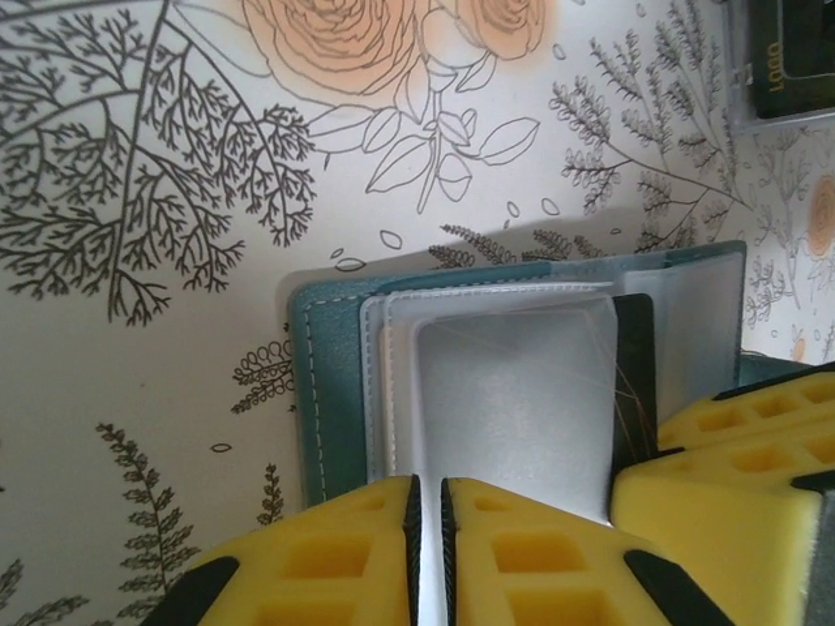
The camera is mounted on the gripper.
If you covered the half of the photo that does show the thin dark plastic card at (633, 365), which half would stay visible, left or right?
left

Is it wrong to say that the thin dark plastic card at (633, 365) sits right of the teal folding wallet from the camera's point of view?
no

